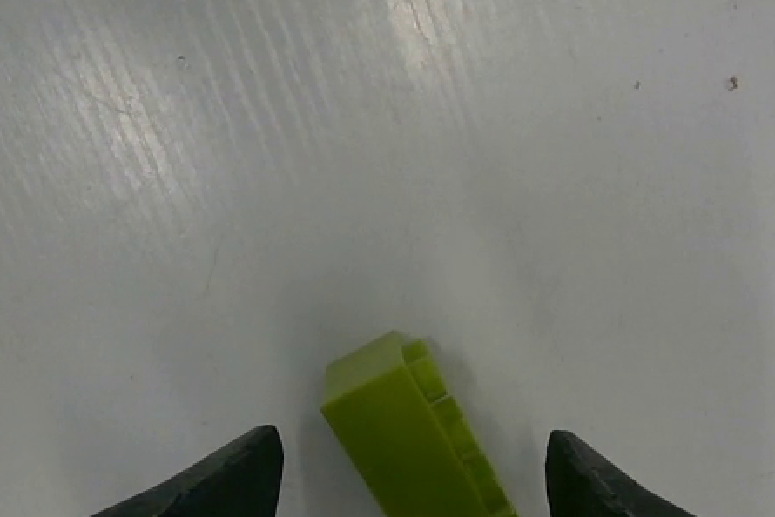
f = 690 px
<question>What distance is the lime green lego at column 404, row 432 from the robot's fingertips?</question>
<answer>I'd put it at 13 mm.</answer>
